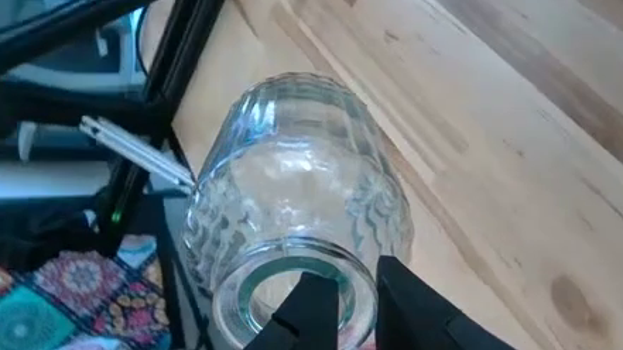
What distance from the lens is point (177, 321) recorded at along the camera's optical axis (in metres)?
2.24

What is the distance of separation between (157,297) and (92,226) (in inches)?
67.53

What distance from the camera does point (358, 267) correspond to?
9.9 centimetres

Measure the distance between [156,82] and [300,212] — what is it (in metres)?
0.55

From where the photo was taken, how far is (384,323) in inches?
3.47

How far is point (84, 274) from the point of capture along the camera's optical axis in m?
2.16

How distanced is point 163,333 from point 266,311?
90.51 inches

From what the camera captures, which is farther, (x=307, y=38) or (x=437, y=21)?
(x=307, y=38)

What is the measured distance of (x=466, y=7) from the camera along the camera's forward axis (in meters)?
0.29

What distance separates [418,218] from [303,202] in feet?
0.73

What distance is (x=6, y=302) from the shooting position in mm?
1910

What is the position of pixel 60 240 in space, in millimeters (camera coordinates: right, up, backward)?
(-371, -97, -667)

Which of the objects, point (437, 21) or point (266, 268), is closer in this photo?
point (266, 268)

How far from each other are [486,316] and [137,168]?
0.52m

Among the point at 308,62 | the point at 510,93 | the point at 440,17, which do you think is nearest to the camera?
the point at 510,93

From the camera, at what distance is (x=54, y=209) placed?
66.3 centimetres

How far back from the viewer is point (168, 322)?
2.22 m

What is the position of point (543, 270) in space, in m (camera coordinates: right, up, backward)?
(0.127, -0.052, -0.249)

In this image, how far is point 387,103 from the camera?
0.34 metres

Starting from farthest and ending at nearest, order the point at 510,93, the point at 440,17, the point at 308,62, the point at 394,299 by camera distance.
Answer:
the point at 308,62 > the point at 440,17 > the point at 510,93 > the point at 394,299

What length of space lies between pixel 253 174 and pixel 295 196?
12 millimetres

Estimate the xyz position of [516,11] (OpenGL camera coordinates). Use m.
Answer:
(0.118, 0.094, -0.271)
